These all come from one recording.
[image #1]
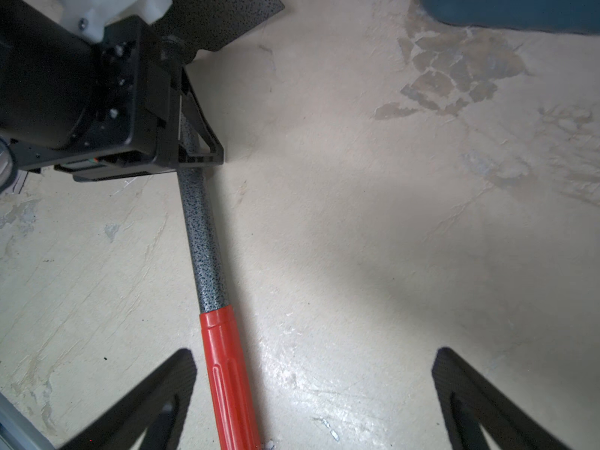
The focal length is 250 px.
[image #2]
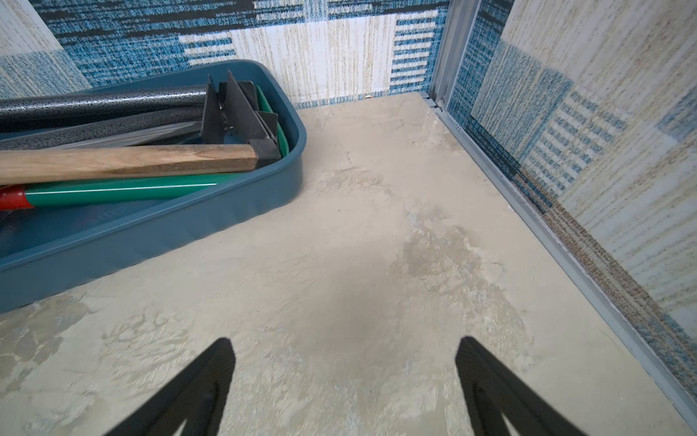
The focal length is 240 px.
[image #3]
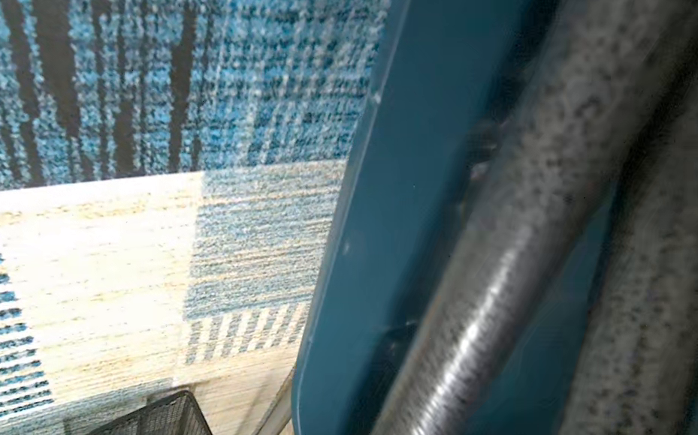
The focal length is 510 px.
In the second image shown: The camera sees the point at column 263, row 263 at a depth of 25.2 centimeters.
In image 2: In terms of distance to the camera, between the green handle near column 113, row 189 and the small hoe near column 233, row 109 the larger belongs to the small hoe.
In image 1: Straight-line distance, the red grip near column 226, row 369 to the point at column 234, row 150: 17.2 centimeters.
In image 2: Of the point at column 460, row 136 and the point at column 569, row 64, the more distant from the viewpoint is the point at column 460, row 136.
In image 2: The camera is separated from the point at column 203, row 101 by 32.8 centimeters.
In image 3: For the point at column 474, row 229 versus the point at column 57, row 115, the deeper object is the point at column 57, row 115.
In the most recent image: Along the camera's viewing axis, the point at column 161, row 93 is 17.7 centimeters out.
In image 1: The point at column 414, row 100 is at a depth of 20.4 centimeters.
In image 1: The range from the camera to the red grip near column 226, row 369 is 19.2 centimeters.
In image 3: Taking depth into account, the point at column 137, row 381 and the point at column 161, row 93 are 24.8 centimeters apart.
